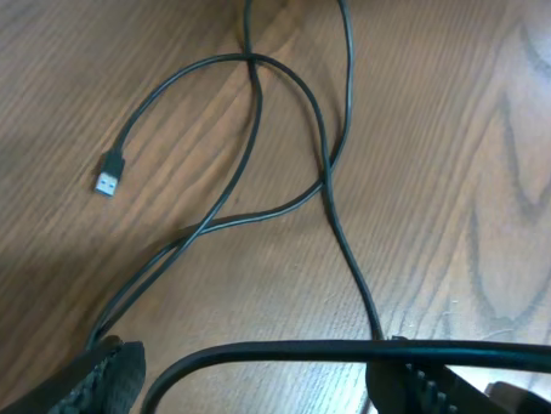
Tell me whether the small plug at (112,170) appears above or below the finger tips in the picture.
above
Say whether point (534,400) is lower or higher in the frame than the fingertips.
lower
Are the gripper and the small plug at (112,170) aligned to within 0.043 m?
no
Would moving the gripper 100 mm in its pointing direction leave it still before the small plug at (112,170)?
yes
